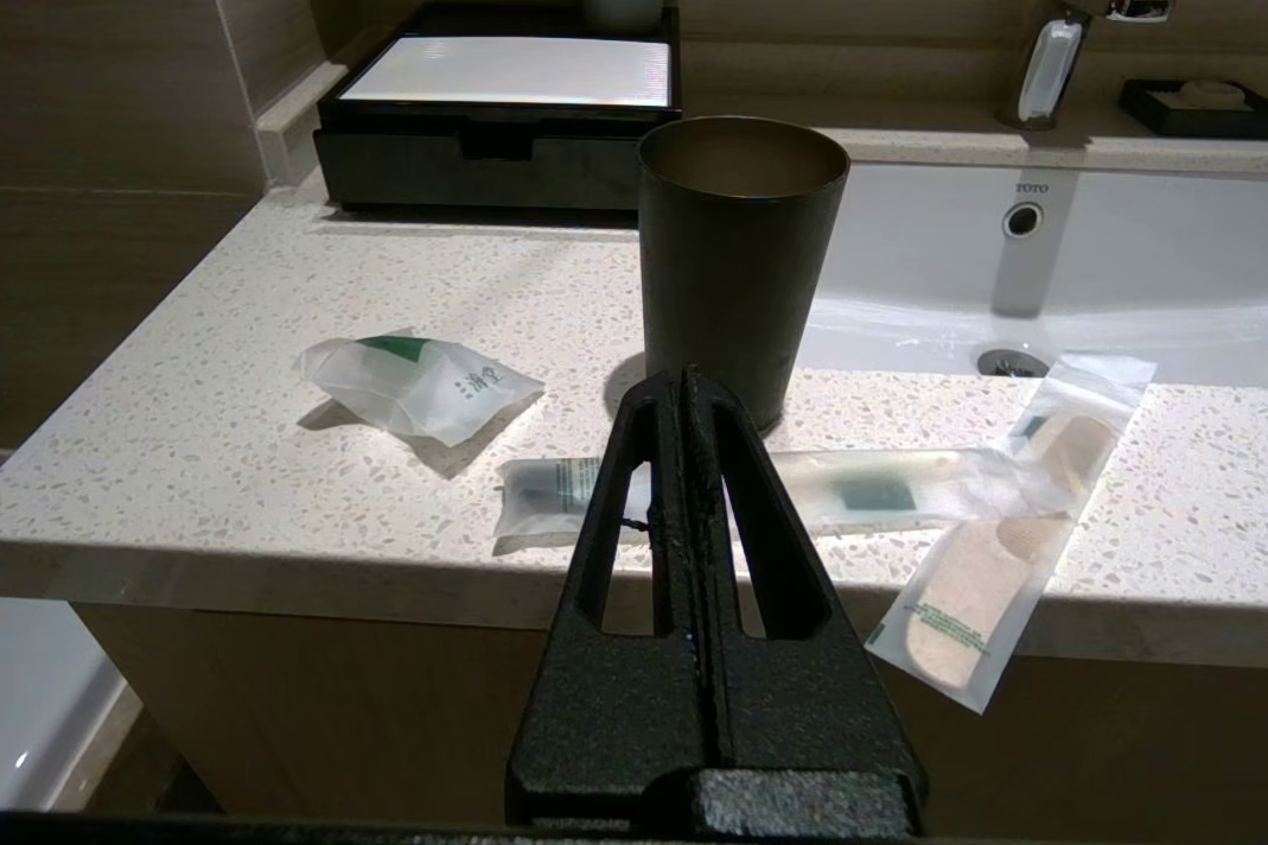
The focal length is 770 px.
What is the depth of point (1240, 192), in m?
0.565
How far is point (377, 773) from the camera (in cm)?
39.8
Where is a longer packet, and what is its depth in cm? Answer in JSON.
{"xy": [994, 547], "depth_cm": 27.3}
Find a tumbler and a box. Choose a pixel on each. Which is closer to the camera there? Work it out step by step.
Tumbler: at (739, 261), depth: about 26.5 cm
Box: at (502, 119), depth: about 44.4 cm
Depths: 26.5 < 44.4
Answer: tumbler
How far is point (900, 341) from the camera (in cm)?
58.4
